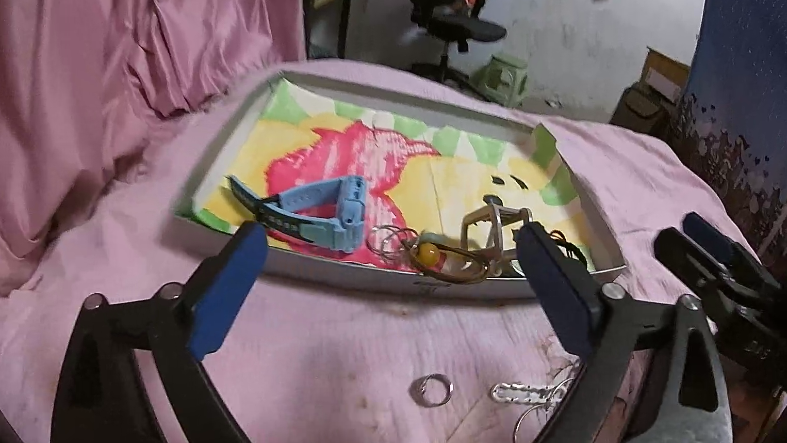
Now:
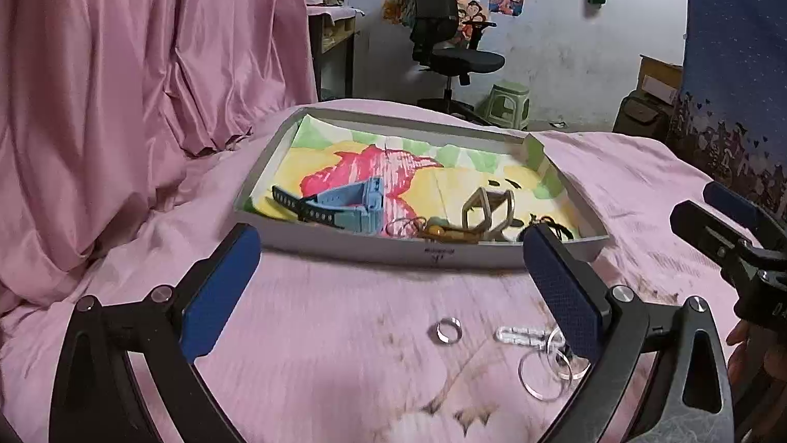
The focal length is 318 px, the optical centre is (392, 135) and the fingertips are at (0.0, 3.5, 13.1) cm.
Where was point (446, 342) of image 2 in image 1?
[432, 403]
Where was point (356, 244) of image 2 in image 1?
[327, 269]
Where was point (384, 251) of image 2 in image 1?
[363, 280]
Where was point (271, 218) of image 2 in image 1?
[216, 225]
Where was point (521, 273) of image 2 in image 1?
[526, 305]
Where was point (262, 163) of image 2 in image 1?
[220, 143]
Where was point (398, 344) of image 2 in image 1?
[373, 409]
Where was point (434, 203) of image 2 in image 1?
[427, 204]
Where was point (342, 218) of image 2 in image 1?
[310, 230]
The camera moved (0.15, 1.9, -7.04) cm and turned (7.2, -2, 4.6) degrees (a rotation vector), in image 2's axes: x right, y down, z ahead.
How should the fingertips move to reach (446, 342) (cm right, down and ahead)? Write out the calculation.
Match in image 1: (432, 403)
Lens distortion: too large to triangulate
Depth by eye ≈ 17.3 cm
Right of the camera ≈ 3.5 cm
Down from the camera ≈ 13.4 cm
From the fingertips = (right, down, depth) − fingertips = (3.5, 13.4, 17.3) − (0.0, 3.5, 13.1) = (3.5, 9.9, 4.2) cm
Between the fingers? no
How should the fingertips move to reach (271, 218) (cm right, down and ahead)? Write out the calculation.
Match in image 1: (216, 225)
Lens distortion: too large to triangulate
Depth by eye ≈ 22.0 cm
Right of the camera ≈ -9.0 cm
Down from the camera ≈ 6.1 cm
From the fingertips = (right, down, depth) − fingertips = (-9.0, 6.1, 22.0) − (0.0, 3.5, 13.1) = (-9.0, 2.6, 8.9) cm
Between the fingers? no
